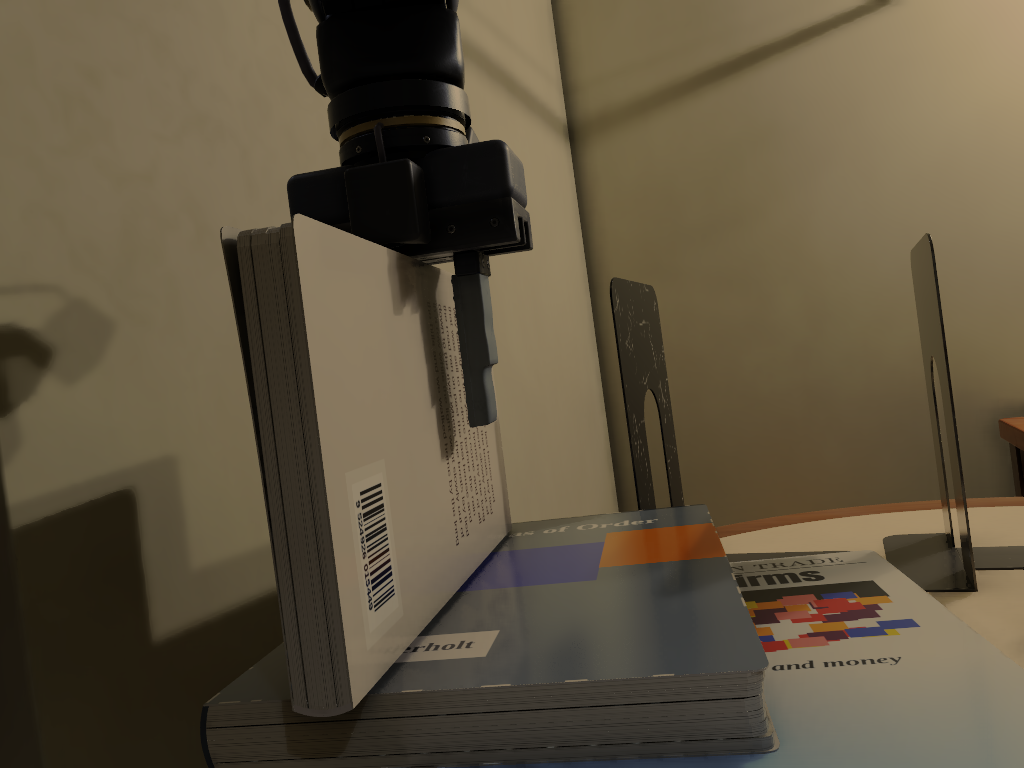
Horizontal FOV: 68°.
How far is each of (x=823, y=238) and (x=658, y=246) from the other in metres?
0.256

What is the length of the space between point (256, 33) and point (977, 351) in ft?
3.441

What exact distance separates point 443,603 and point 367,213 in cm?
17.7

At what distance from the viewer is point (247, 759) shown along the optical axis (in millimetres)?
266

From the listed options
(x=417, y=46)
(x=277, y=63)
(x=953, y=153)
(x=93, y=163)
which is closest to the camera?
(x=417, y=46)

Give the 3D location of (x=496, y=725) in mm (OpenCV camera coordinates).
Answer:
(-5, 116, 258)

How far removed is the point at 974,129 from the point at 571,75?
2.059 ft

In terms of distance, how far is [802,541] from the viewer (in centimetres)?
59.2

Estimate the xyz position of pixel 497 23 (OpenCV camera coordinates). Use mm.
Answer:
(-20, -502, 1064)

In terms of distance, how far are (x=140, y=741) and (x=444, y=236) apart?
1.044 feet

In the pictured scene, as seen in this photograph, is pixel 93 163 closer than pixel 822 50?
Yes

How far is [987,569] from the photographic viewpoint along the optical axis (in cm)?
46.9

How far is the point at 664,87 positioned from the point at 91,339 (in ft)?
3.540

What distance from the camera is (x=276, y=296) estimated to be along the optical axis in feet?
0.792

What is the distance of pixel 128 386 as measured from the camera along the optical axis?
434mm

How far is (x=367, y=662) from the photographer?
25.5cm

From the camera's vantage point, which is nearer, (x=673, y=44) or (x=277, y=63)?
(x=277, y=63)

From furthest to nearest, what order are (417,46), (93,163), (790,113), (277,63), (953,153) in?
(790,113)
(953,153)
(277,63)
(93,163)
(417,46)

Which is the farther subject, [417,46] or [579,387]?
[579,387]

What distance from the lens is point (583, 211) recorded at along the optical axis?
4.353 ft

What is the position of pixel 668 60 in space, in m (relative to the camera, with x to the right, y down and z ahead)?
(0.258, -0.532, 1.257)

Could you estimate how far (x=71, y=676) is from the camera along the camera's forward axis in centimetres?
38.3

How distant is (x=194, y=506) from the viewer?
18.41 inches
